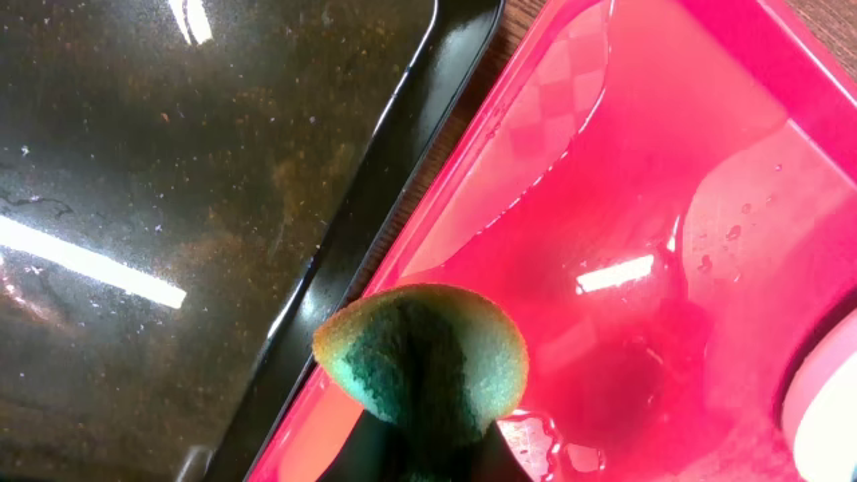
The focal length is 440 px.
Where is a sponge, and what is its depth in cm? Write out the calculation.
Pixel: (422, 355)
Opposite edges: (377, 295), (486, 431)
Apparent span = √((486 − 377)² + (431 − 295)²) = 174 px
Actual span ≈ 3.0 cm
Distance from the camera = focal length × actual span / apparent span = 440 × 3.0 / 174 = 7.6 cm
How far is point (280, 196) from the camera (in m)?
0.15
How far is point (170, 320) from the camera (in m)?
0.16
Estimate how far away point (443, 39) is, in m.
0.14
